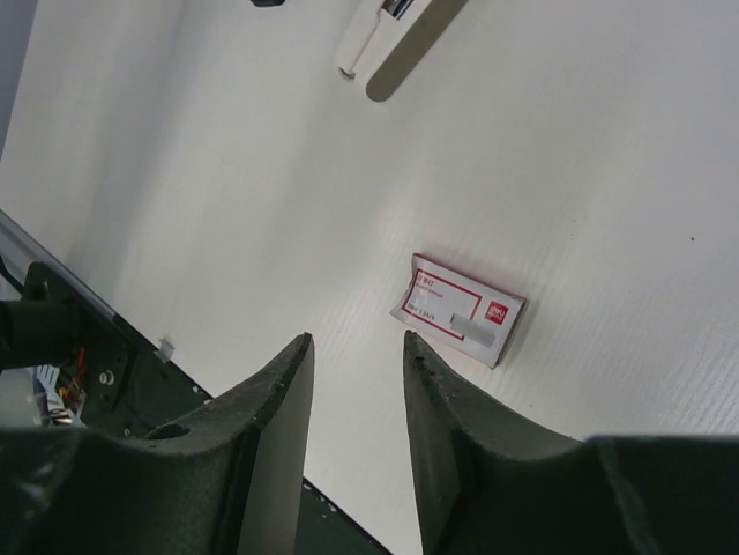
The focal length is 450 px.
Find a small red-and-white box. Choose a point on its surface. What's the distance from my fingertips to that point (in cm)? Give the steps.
Where the fingertips would meet: at (358, 343), depth ≈ 14.9 cm
Small red-and-white box: at (468, 315), depth ≈ 24.5 cm
Forward = object depth - fingertip depth = 24.5 - 14.9 = 9.6 cm
Right of the fingertips ≈ 5.7 cm
Down from the fingertips ≈ -0.2 cm
Total distance = √(forward² + right² + down²) = √(9.6² + 5.7² + (-0.2)²) = 11.2 cm
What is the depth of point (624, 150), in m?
0.22
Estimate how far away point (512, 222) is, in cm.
24.6
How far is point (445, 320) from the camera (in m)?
0.25
